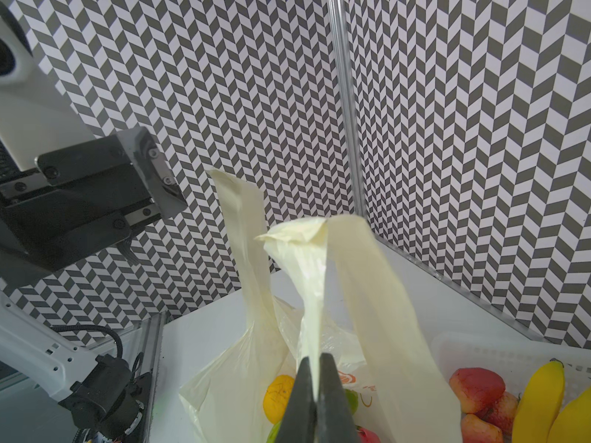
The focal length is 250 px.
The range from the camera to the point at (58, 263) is 0.196 meters.
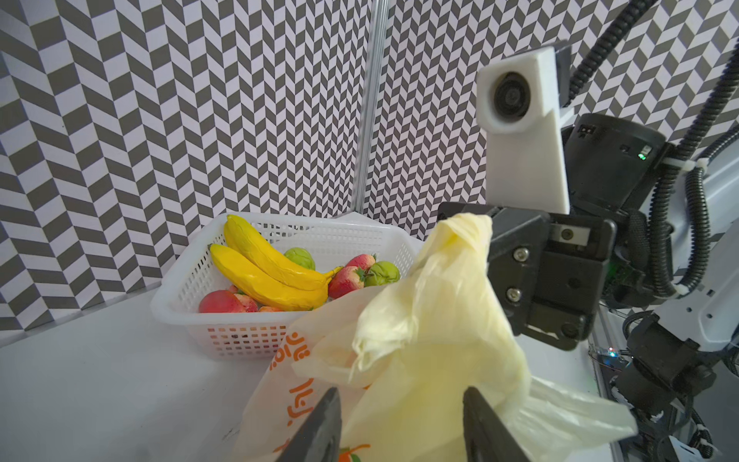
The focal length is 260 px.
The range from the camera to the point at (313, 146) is 0.655 meters.
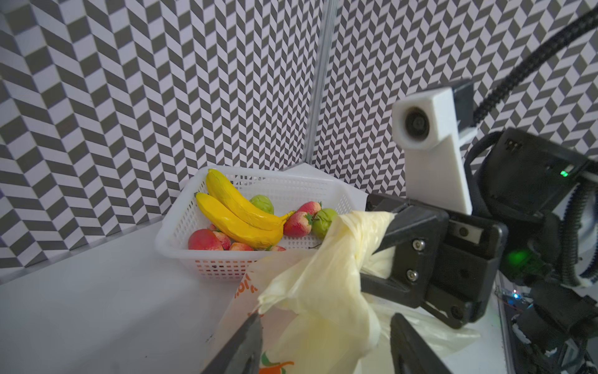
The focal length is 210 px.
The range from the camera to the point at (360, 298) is 0.092 meters.
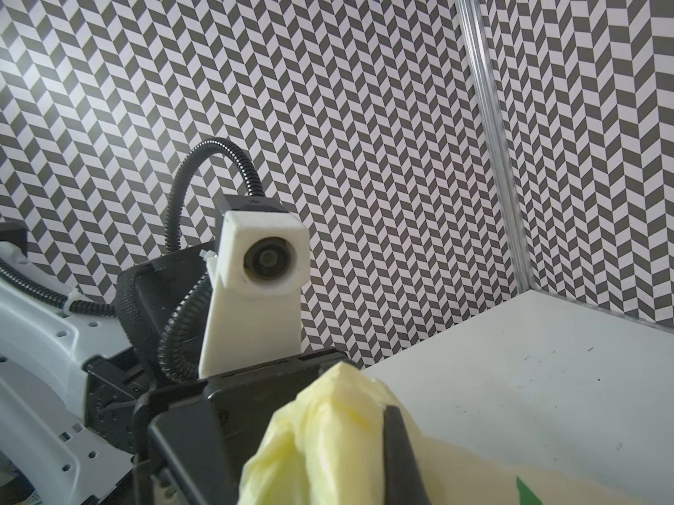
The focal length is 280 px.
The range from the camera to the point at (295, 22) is 0.594 meters.
